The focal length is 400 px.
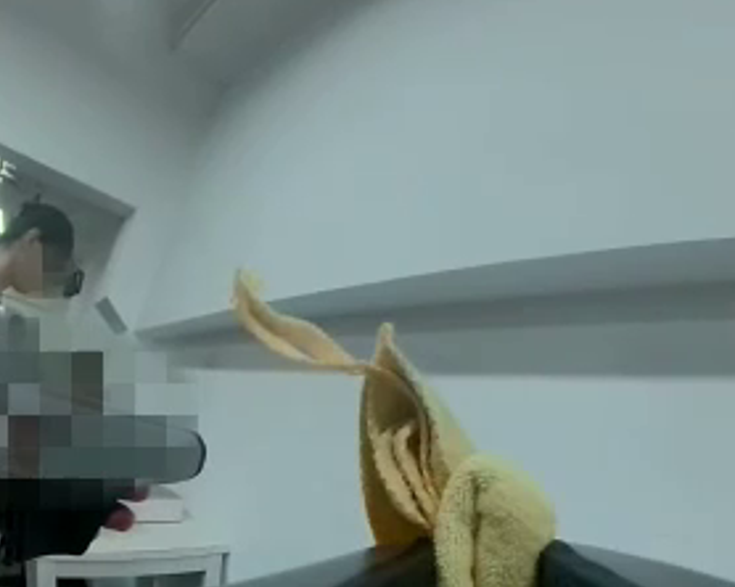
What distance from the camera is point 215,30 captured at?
2.191m

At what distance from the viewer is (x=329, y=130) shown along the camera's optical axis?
1218 mm

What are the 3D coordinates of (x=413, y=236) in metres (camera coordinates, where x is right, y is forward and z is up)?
(0.086, 0.768, 0.110)

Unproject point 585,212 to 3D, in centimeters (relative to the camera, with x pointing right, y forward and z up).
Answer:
(31.6, 53.2, 12.9)

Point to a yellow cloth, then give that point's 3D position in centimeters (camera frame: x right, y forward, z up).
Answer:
[461, 577], at (2.1, 8.7, -7.4)

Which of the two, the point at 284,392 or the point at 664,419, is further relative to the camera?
the point at 284,392

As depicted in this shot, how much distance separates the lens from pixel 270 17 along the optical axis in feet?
6.725

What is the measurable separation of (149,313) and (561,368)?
1844 mm

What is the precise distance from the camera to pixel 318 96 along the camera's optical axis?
1.396 m

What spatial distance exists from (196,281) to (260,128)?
0.677 metres

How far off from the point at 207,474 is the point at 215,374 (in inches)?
14.24

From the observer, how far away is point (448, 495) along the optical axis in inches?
3.77

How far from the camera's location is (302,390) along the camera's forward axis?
1101mm

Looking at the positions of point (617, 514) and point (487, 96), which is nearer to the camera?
point (617, 514)

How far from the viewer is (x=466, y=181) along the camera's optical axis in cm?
73.1

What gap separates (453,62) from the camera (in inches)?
36.82

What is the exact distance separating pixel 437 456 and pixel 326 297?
2.810 ft

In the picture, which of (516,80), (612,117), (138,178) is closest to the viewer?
(612,117)
